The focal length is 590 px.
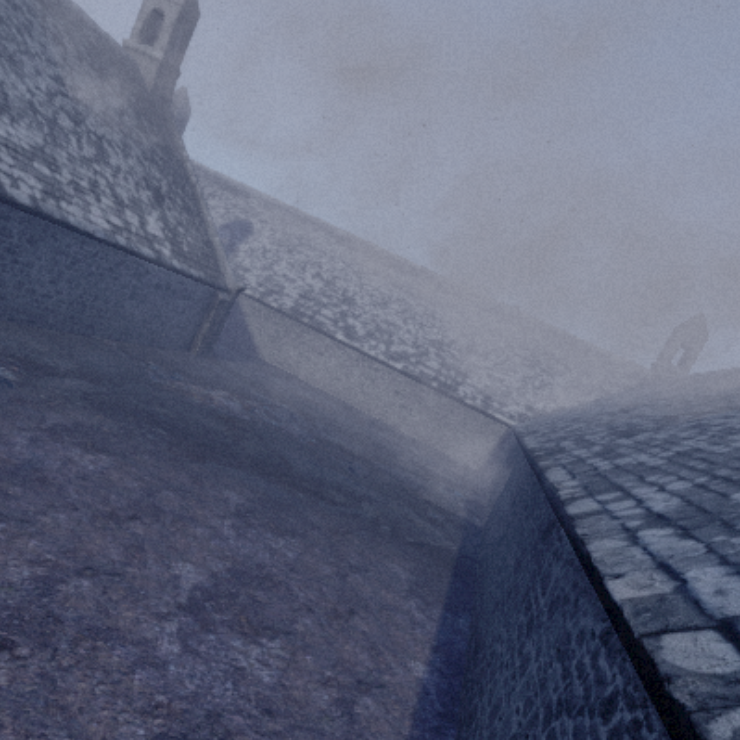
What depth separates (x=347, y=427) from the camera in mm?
24273

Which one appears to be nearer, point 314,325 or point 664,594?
point 664,594

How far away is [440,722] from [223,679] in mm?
2696

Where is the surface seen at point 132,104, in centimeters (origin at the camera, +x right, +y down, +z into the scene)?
(-846, -927, 2220)

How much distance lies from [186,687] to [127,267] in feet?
51.2

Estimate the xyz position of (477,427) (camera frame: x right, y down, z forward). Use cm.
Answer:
(557, 311, 3081)

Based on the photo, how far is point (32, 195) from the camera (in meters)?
14.4

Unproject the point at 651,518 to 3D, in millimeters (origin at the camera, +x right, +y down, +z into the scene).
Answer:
(2400, 1282, 5000)

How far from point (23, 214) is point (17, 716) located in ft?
43.3

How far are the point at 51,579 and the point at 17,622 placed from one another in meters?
0.82

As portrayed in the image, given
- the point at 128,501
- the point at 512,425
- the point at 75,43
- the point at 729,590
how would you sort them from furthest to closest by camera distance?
1. the point at 512,425
2. the point at 75,43
3. the point at 128,501
4. the point at 729,590

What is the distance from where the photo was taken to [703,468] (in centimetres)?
645

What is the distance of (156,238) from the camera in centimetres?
1992

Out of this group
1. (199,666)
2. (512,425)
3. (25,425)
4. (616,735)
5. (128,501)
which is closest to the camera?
(616,735)

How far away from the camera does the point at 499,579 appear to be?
30.3ft

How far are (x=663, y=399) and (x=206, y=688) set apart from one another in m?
18.6

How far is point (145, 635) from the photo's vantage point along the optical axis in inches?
219

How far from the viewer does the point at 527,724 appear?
168 inches

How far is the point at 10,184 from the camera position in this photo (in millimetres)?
13778

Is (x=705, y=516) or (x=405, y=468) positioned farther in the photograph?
(x=405, y=468)

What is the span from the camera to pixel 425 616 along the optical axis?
924 centimetres

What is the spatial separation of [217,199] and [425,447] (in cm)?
2179

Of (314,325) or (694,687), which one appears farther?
(314,325)
